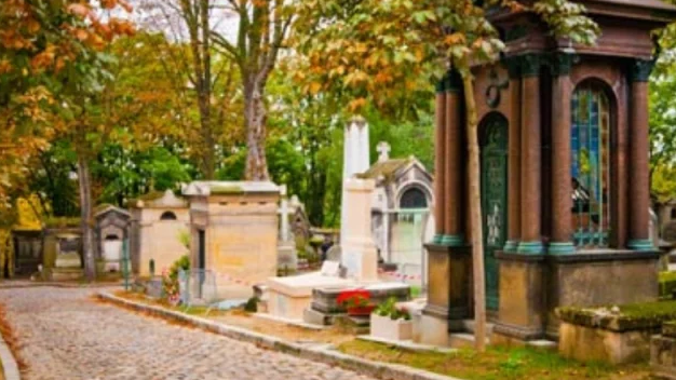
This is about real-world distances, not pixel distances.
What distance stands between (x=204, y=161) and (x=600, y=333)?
81.9 ft

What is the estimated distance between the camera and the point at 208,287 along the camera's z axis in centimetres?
2253

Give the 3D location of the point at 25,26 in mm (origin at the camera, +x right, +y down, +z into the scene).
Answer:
(-2351, -1239, 7005)

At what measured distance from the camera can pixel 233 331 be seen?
16.3 meters

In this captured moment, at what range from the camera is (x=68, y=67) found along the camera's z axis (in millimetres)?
7670

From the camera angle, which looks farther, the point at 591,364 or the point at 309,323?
the point at 309,323

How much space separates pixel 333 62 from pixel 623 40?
4.10m

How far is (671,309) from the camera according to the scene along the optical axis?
9.87 m

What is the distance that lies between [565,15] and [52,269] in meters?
33.3

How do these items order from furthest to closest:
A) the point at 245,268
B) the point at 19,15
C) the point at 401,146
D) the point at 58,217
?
the point at 401,146
the point at 58,217
the point at 245,268
the point at 19,15

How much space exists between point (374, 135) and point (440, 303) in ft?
144

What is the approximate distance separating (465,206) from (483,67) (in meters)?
1.96

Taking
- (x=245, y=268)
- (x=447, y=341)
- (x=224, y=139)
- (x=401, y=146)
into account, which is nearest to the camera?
(x=447, y=341)

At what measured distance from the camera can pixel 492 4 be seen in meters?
11.5

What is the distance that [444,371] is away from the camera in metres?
9.98

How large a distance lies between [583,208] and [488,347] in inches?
85.6

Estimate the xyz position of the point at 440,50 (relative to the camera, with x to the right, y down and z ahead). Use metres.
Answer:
(1.22, -1.68, 10.68)

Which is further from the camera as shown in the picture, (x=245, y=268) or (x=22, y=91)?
(x=245, y=268)

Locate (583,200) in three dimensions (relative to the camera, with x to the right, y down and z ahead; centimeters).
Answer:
(321, 14, 1150)

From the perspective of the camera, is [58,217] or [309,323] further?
[58,217]

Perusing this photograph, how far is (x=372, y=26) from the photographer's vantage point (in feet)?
32.6

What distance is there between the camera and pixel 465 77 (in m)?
10.5

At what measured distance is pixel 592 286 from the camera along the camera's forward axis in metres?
11.0
